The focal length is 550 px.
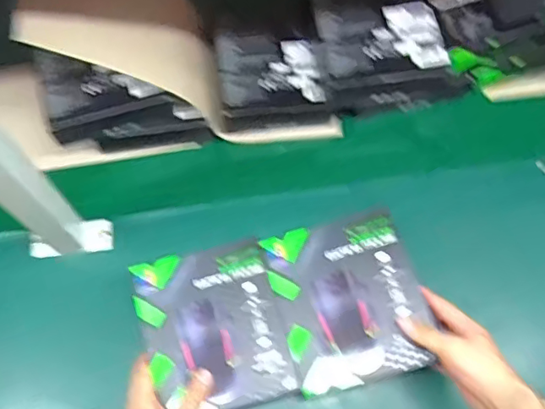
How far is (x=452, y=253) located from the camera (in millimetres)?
916

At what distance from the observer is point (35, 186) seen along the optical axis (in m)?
0.53

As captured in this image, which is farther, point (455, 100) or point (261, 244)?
point (455, 100)

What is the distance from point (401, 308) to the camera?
0.61 metres

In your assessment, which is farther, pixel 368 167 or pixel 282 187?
pixel 368 167

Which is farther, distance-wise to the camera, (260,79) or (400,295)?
(260,79)

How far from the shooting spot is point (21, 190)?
0.51m

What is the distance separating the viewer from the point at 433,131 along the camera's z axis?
83.9 centimetres

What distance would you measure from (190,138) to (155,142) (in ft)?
0.16

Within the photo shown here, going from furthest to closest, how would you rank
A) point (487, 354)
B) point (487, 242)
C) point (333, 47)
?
point (487, 242)
point (333, 47)
point (487, 354)

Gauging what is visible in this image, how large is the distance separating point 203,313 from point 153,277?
0.236 ft

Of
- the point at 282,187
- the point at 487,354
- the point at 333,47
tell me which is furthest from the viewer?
the point at 282,187

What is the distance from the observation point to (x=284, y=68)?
74.0cm

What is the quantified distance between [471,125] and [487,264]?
219 mm

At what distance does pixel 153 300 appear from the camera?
0.62 m

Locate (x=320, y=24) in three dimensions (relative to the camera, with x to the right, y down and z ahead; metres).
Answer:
(0.062, -0.232, 0.709)

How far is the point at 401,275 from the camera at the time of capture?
0.62m

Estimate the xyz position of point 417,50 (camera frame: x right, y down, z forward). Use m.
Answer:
(0.183, -0.195, 0.703)

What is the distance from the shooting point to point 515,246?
830mm

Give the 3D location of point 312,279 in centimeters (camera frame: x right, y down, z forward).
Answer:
(4.5, 8.6, 63.2)

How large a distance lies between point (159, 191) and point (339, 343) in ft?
1.14

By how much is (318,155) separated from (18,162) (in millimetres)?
579

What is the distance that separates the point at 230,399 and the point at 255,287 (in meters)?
0.12
